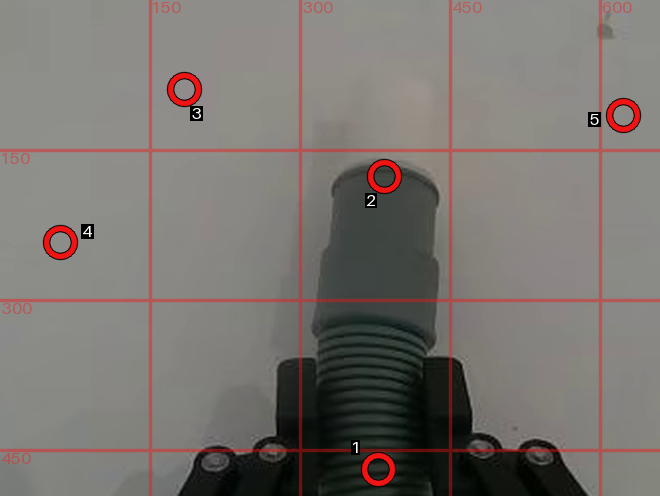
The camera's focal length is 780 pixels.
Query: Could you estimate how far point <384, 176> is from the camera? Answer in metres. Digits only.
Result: 0.176
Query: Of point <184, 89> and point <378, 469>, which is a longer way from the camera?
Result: point <184, 89>
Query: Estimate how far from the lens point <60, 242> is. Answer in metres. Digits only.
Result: 0.208
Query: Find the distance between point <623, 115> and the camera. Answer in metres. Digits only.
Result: 0.207
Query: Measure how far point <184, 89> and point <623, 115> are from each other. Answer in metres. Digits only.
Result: 0.122
